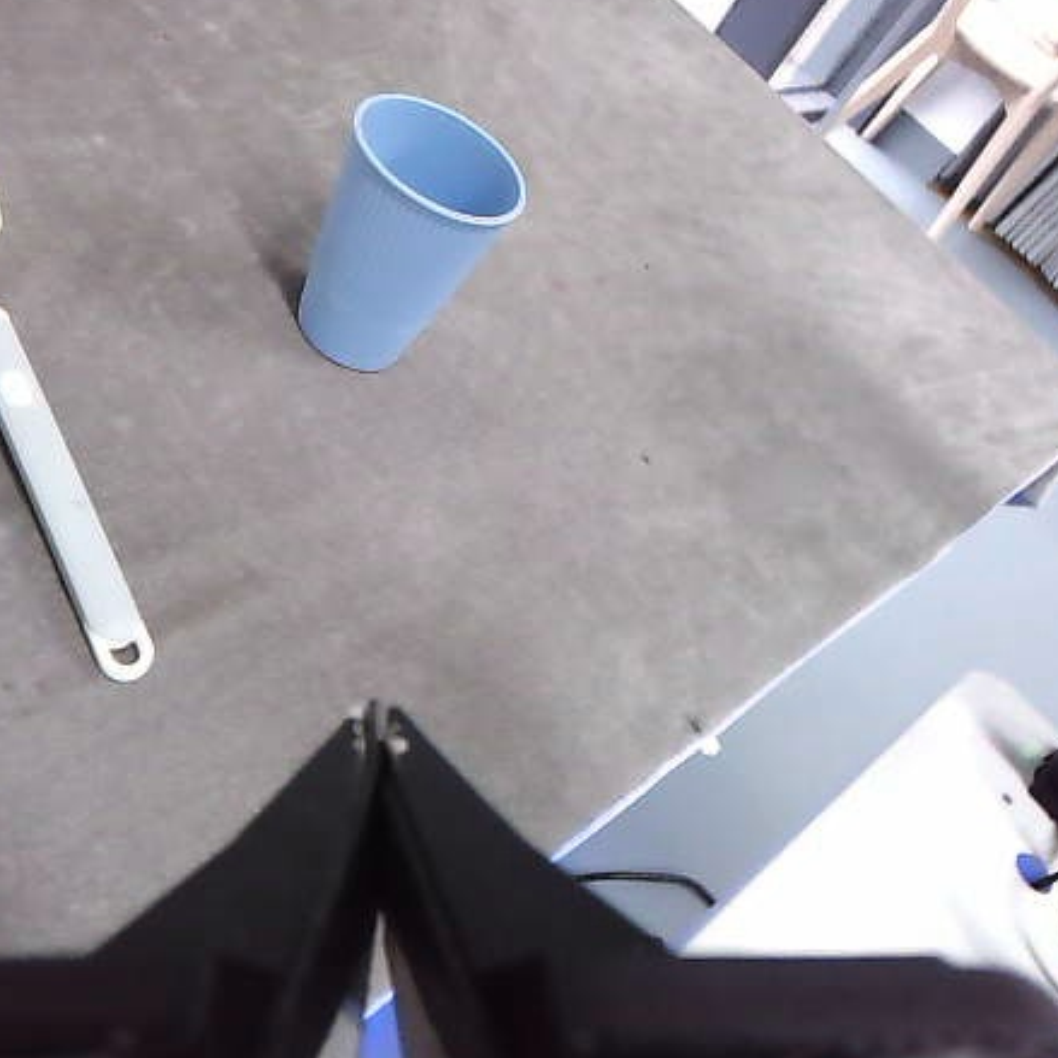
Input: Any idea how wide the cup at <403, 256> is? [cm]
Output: Somewhere near 6.9 centimeters.
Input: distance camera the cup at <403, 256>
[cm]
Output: I'd estimate 46.3 centimeters.
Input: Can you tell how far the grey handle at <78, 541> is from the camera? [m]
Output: Roughly 0.394 meters from the viewpoint.
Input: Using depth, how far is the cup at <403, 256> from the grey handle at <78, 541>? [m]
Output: Estimated: 0.182 meters.
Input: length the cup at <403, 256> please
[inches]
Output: Somewhere around 4.7 inches.
